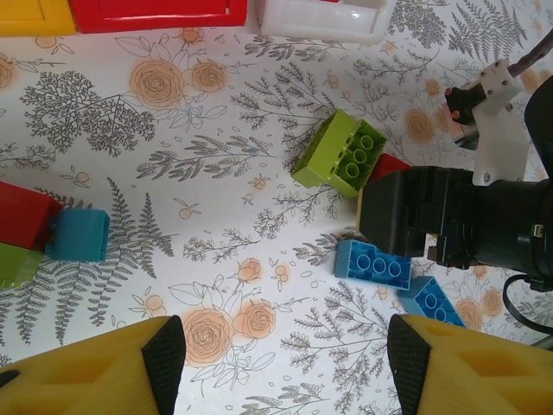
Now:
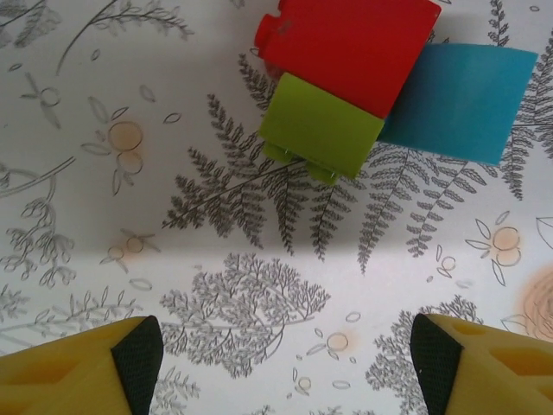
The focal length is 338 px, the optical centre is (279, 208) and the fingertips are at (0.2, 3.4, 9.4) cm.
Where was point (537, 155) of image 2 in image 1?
[157, 253]
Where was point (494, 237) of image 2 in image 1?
[146, 303]
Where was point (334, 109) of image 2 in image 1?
out of view
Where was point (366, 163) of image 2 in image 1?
[52, 274]
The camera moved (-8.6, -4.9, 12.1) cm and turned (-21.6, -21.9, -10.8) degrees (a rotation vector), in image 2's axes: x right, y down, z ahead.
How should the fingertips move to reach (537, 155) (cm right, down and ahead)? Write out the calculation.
In image 1: (157, 253)
Lens distortion: small
Corrected for the turn = (157, 253) rotated by (21.6, 21.9, 10.8) degrees = (296, 113)
Parallax in x = 296 - 537 = -241 px
Pixels from centre = 296 - 279 = 17 px
Depth = (focal length * move right - pixels from centre * move ahead) / parallax = (338 * (-8.6) - 17 * 12.1) / (-241) = (-2906.8 - 205.7) / (-241) = -3112.5 / (-241) = 12.9 cm
Right of the camera ~ 10.0 cm
Down from the camera ~ -2.0 cm
Offset = (right, down, depth) - fingertips = (10.0, -2.0, 12.9) - (0.2, 3.4, 9.4) = (9.8, -5.4, 3.5) cm
Between the fingers? no
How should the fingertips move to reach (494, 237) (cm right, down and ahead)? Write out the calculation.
In image 1: (146, 303)
Lens distortion: small
Corrected for the turn = (146, 303) rotated by (21.6, 21.9, 10.8) degrees = (281, 158)
Parallax in x = 281 - 494 = -213 px
Pixels from centre = 281 - 279 = 2 px
Depth = (focal length * move right - pixels from centre * move ahead) / parallax = (338 * (-8.6) - 2 * 12.1) / (-213) = (-2906.8 - 24.2) / (-213) = -2931 / (-213) = 13.8 cm
Right of the camera = (x - centre x) * depth / focal length = (494 - 279) * 13.8 / 338 = 8.8 cm
Down from the camera = (y - centre y) * depth / focal length = (237 - 208) * 13.8 / 338 = 1.2 cm
Offset = (right, down, depth) - fingertips = (8.8, 1.2, 13.8) - (0.2, 3.4, 9.4) = (8.6, -2.2, 4.4) cm
Between the fingers? no
